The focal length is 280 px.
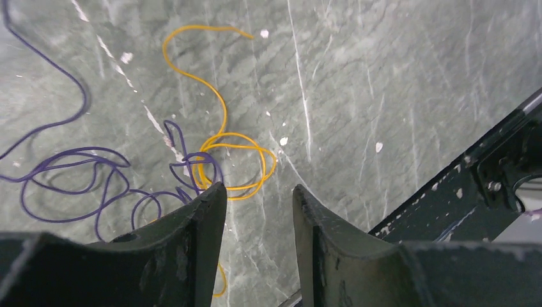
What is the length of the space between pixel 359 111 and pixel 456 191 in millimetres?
171

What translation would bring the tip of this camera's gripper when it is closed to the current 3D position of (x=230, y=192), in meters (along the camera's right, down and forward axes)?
(-0.028, 0.015, 0.090)

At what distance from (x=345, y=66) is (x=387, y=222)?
0.564 feet

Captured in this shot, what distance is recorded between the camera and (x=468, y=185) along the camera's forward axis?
1.099 feet

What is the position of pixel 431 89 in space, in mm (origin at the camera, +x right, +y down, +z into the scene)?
(180, -73, 304)

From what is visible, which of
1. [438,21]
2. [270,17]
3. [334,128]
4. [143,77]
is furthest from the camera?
[438,21]

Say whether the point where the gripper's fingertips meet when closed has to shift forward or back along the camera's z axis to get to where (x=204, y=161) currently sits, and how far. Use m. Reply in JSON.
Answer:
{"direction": "forward", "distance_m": 0.081}

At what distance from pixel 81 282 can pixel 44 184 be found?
0.206m

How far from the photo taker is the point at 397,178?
11.76 inches

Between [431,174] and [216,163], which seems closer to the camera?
[216,163]

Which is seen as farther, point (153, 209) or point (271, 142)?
point (271, 142)

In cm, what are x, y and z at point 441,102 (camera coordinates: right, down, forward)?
(19.4, -6.0, 31.1)

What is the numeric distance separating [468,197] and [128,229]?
1.236ft

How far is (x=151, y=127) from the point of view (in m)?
0.215

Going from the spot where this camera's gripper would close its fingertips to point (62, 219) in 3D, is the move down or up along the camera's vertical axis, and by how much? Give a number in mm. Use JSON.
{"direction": "down", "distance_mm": 30}

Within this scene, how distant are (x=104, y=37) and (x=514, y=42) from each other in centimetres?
45.4

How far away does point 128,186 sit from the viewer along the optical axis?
0.698 ft

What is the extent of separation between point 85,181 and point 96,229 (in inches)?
1.50

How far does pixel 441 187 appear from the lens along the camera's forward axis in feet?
1.055

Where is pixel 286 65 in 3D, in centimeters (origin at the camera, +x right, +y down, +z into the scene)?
(1.5, -8.0, 24.6)

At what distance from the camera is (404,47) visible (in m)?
0.287

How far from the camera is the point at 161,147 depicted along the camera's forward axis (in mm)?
218

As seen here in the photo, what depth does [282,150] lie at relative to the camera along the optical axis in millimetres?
252

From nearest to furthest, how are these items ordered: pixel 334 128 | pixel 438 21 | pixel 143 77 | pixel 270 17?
pixel 143 77
pixel 270 17
pixel 334 128
pixel 438 21

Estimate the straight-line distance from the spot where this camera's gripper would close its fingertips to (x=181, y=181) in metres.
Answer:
0.101

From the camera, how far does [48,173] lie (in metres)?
0.195

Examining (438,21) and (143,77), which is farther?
(438,21)
